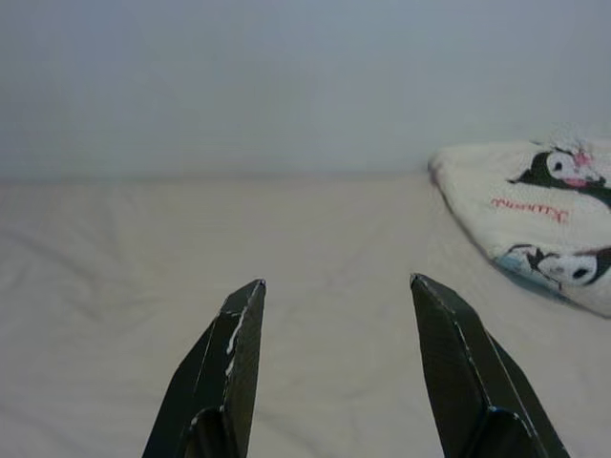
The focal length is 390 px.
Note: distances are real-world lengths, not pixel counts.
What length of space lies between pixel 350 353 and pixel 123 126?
0.678 meters

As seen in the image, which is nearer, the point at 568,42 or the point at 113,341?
the point at 113,341

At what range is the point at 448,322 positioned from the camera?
8.7 centimetres

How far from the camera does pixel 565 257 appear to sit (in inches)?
23.75

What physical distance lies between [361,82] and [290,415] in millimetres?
665

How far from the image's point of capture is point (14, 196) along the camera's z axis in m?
0.878

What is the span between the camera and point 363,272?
27.24 inches

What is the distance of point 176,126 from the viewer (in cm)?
85.6

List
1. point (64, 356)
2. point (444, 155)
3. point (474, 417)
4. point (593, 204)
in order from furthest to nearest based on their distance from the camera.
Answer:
1. point (444, 155)
2. point (593, 204)
3. point (64, 356)
4. point (474, 417)

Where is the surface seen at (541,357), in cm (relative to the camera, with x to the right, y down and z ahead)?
(32.7, 18.0, 54.9)

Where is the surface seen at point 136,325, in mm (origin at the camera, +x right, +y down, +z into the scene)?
(-257, 144, 582)

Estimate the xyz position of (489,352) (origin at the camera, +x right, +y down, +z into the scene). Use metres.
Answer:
(0.036, 0.025, 0.077)

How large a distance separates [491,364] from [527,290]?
67.6 centimetres

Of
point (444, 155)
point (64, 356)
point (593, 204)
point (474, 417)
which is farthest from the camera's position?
point (444, 155)

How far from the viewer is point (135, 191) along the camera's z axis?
0.887 metres

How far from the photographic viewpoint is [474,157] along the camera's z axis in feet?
2.935

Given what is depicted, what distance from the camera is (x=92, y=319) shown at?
593mm

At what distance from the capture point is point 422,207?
86.2cm

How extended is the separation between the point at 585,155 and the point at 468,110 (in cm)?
28.1

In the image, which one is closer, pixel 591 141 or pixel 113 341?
pixel 113 341

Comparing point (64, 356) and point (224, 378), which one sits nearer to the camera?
point (224, 378)

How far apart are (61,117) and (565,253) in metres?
1.001
